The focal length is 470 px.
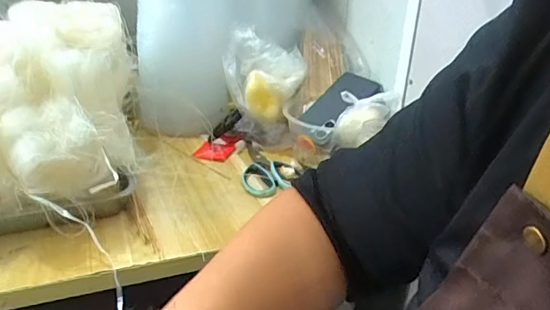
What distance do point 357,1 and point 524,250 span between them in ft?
2.295

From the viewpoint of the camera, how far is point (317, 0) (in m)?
0.887

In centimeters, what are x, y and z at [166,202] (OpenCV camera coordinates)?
(-15.7, 6.9, 68.1)

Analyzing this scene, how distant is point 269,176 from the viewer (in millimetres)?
756

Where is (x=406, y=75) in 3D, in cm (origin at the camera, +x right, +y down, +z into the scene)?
(20.4, -12.3, 73.0)

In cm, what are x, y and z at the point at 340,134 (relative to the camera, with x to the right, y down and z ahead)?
(10.4, -3.2, 74.4)

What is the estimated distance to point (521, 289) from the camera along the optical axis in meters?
0.211

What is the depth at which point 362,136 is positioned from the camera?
2.356ft

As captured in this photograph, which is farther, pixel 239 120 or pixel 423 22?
pixel 239 120

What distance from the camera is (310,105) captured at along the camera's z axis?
0.811m

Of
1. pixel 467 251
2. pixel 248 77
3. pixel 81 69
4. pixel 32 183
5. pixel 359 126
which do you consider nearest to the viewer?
pixel 467 251

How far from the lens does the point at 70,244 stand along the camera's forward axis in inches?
23.19

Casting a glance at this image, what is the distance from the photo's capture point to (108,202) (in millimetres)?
618

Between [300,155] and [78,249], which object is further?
[300,155]

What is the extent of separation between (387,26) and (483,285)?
2.111 ft

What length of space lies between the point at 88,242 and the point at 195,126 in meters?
0.366

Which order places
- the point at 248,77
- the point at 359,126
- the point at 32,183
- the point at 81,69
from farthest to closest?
the point at 248,77, the point at 359,126, the point at 81,69, the point at 32,183

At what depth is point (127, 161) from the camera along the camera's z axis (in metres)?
0.631

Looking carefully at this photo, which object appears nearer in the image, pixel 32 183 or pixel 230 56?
pixel 32 183

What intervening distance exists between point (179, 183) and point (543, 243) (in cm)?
55.8

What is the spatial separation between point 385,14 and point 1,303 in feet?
2.273

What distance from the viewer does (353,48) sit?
33.74 inches

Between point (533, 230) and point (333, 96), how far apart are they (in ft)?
2.000
